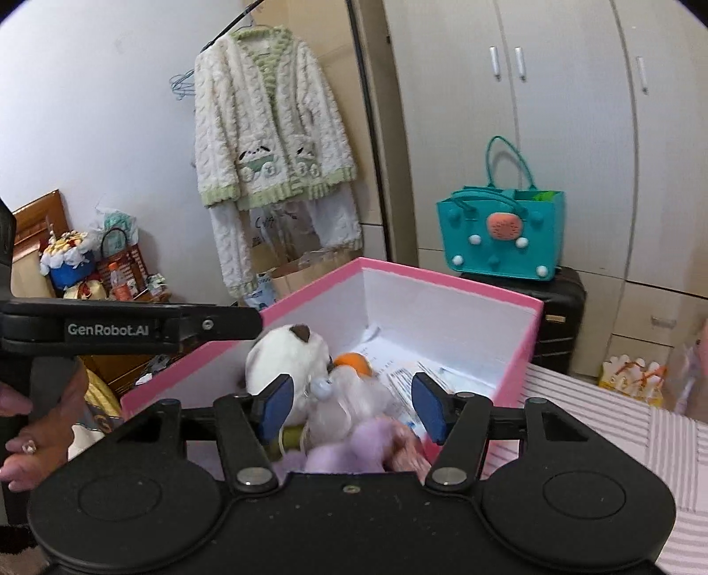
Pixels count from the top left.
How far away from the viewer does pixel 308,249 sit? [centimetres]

159.4

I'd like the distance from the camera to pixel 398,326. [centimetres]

37.4

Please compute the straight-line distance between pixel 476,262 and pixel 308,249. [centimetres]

96.5

